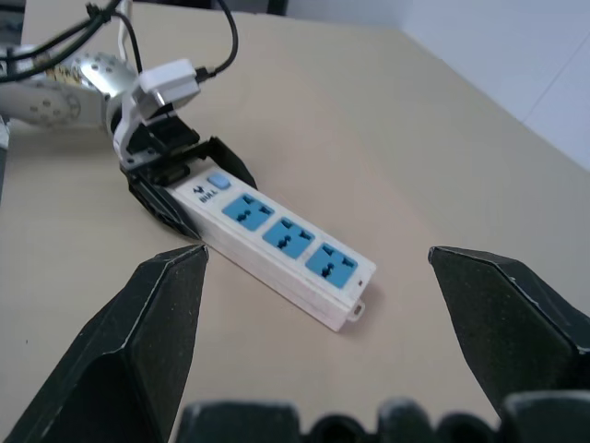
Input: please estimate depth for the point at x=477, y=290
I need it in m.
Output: Its depth is about 0.081 m.
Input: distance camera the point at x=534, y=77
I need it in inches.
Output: 24.8 in, roughly.
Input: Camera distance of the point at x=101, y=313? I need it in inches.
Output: About 2.5 in.
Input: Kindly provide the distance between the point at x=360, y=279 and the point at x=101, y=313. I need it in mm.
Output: About 233 mm apart.
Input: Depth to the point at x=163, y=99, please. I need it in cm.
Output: Depth: 26.1 cm.
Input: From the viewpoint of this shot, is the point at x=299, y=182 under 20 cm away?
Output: nope
